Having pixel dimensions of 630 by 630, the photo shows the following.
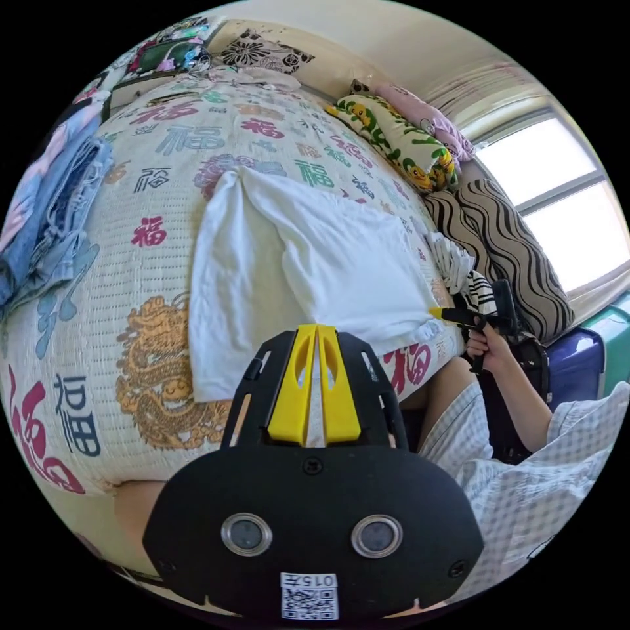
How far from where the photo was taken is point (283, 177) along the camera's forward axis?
358 millimetres

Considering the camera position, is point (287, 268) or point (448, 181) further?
point (448, 181)

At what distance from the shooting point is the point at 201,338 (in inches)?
8.06

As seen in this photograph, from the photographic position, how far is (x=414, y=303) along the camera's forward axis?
48.3 centimetres

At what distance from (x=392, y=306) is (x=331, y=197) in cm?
32.5

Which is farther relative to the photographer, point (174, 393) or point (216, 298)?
point (216, 298)

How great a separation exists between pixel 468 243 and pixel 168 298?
153.8 cm

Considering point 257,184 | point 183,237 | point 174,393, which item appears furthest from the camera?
point 257,184

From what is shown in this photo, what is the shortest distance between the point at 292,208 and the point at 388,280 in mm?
290

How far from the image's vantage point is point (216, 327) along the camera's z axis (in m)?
0.22

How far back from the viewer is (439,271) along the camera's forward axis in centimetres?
75.6

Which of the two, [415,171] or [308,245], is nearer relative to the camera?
[308,245]

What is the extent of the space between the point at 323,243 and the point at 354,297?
12.8 cm

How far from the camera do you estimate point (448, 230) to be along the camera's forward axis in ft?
3.40

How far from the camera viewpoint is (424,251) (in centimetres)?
69.3

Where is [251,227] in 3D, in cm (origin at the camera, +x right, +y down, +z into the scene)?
(-11.9, -16.3, 28.7)

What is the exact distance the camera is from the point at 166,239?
203 mm

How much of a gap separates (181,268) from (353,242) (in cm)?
36.4

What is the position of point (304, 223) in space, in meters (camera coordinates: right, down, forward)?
(-0.032, -0.200, 0.352)

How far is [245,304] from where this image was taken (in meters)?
0.25

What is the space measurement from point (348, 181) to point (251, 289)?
0.53 metres

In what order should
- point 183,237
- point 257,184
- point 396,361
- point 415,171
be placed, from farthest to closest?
point 415,171, point 396,361, point 257,184, point 183,237

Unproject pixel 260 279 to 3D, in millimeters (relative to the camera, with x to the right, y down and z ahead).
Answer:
(-92, -62, 272)
